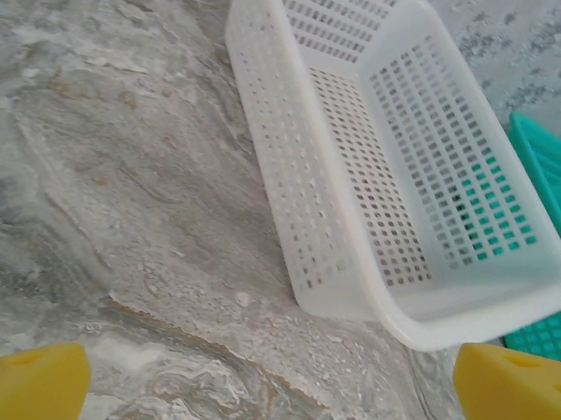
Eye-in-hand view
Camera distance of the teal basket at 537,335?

Roughly 36.4 centimeters

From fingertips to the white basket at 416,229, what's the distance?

Roughly 33.4 centimeters

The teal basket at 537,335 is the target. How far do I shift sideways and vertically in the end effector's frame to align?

26.8 centimeters to the right and 18.4 centimeters down

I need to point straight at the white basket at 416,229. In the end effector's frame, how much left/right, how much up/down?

15.4 centimeters to the right and 9.8 centimeters down

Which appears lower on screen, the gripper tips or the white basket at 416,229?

The gripper tips

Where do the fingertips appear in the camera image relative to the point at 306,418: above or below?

Above

